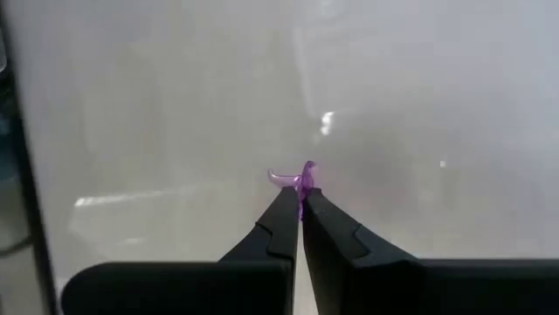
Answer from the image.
measured depth of the spot at (x=63, y=135) (inches):
6.4
depth at the tiny purple trinket near (x=293, y=178) (inches):
4.9
camera range to the spot at (x=522, y=238) (inches):
4.0
range to the spot at (x=109, y=178) (inches):
6.1
